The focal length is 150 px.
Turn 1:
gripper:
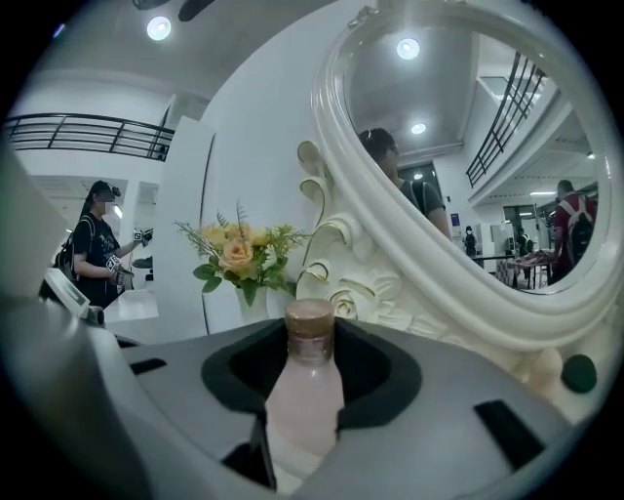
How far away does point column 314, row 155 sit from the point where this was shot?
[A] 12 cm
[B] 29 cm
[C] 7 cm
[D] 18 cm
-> [D] 18 cm
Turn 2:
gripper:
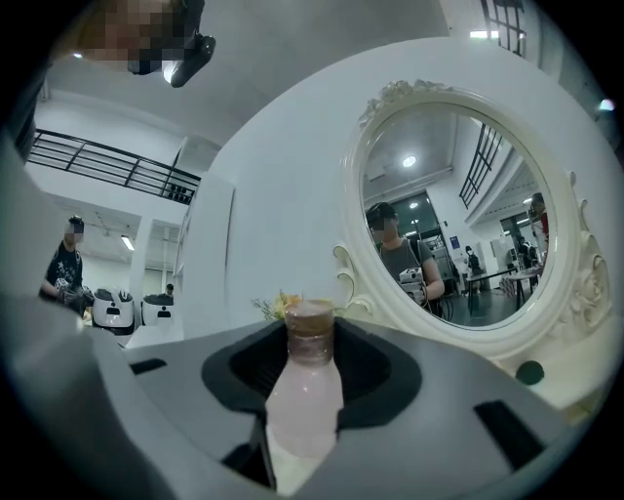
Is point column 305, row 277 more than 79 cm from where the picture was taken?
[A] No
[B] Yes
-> [A] No
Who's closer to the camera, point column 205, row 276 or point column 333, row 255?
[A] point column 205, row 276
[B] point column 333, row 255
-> [B] point column 333, row 255
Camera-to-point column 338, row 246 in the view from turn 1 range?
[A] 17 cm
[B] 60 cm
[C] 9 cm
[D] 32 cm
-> [A] 17 cm
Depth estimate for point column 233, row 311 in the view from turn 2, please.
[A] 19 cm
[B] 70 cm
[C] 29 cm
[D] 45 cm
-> [B] 70 cm
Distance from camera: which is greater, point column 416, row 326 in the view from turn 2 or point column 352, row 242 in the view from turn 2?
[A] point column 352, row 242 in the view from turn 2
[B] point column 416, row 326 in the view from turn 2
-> [A] point column 352, row 242 in the view from turn 2
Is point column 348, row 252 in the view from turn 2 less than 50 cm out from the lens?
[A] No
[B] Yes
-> [B] Yes
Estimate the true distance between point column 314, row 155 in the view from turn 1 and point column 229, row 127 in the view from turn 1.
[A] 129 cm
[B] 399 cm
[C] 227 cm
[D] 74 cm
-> [D] 74 cm
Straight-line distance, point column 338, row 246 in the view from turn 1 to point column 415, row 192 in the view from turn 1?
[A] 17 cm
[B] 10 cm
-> [B] 10 cm
